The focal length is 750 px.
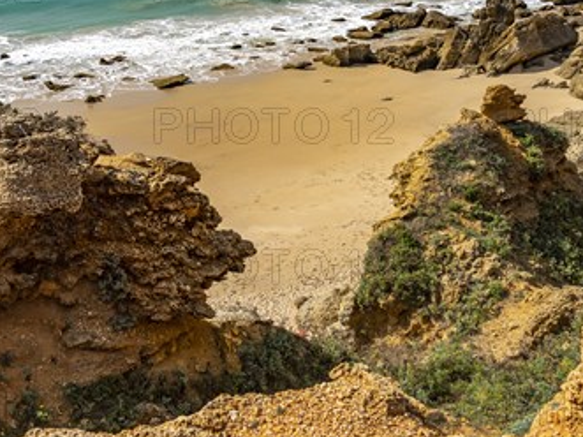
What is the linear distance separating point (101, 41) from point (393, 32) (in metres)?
17.5

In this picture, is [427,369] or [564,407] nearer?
[564,407]

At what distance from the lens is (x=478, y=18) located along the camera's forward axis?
4292 cm

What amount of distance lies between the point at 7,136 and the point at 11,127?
131 millimetres

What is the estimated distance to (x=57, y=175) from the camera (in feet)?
34.0

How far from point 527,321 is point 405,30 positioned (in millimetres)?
37005

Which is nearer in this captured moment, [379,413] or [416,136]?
[379,413]

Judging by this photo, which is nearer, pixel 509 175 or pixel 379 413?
pixel 379 413

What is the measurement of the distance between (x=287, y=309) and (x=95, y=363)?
24.6 ft

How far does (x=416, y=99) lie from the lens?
110 feet

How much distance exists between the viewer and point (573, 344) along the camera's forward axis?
36.7 ft

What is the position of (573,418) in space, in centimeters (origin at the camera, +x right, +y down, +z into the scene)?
(281, 199, 752)

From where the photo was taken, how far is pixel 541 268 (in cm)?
1414

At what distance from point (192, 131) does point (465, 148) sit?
53.8ft

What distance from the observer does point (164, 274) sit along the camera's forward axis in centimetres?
1130

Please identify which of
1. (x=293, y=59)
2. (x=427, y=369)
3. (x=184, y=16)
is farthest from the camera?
(x=184, y=16)

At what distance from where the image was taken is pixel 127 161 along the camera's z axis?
1178cm

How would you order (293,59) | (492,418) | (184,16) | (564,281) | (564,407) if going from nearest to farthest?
(564,407) < (492,418) < (564,281) < (293,59) < (184,16)

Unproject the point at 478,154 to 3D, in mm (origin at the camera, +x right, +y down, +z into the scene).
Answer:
(3798, -1307, 15103)

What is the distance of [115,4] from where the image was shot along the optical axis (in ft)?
175

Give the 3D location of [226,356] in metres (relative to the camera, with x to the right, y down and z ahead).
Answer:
(-0.99, 2.11, 11.77)

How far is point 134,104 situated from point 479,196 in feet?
71.0

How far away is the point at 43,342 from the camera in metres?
10.8
